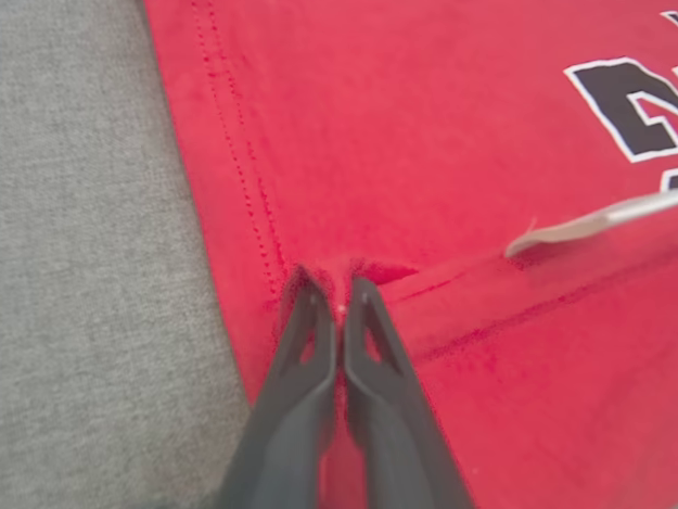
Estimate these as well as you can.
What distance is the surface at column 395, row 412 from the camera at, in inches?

2.8

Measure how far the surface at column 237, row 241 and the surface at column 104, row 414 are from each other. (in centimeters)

4.5

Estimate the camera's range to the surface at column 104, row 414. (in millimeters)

105

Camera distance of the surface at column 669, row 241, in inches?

5.9

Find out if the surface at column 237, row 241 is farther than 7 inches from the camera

no

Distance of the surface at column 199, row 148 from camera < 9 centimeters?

no

